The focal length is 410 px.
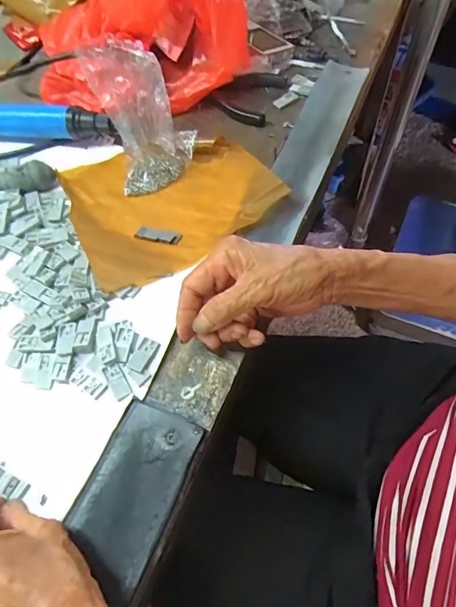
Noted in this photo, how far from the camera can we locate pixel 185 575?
0.359m

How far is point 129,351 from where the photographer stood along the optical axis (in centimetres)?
32.1

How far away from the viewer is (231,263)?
290 millimetres

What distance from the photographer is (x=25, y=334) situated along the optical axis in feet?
1.108

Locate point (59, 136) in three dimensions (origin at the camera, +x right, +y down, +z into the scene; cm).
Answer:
(-19.5, -19.4, 47.6)

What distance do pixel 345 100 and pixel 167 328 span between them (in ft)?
1.152

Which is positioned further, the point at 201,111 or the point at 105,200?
the point at 201,111

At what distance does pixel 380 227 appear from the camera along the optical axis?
124.4 centimetres

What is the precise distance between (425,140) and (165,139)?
1388 mm

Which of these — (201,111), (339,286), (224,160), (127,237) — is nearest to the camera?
(339,286)

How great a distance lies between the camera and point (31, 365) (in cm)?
32.9

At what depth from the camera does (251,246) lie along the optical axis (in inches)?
11.45

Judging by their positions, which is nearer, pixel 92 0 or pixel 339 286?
pixel 339 286

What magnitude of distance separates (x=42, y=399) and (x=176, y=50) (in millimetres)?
465

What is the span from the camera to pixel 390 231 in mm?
1243

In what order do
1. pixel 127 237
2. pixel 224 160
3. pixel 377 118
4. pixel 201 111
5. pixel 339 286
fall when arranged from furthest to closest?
pixel 377 118, pixel 201 111, pixel 224 160, pixel 127 237, pixel 339 286

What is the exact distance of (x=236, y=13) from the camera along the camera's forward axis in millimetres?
479

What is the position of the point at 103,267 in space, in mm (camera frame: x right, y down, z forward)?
(-108, -31, 357)

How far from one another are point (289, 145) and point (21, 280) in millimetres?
309

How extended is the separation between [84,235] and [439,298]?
12.10 inches

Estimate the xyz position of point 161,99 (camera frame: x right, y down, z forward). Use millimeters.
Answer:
(-66, -202, 406)

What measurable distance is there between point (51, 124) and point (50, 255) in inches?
7.52

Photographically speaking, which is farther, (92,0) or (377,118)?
(377,118)
